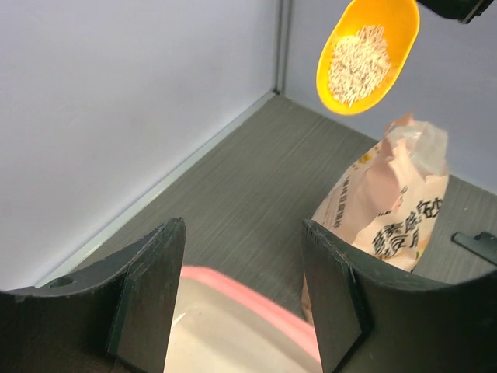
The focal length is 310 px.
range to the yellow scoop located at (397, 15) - 24.2 cm
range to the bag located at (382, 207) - 30.3 cm
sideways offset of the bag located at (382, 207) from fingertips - Right: 13.7 cm
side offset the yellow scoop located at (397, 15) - Right: 12.4 cm
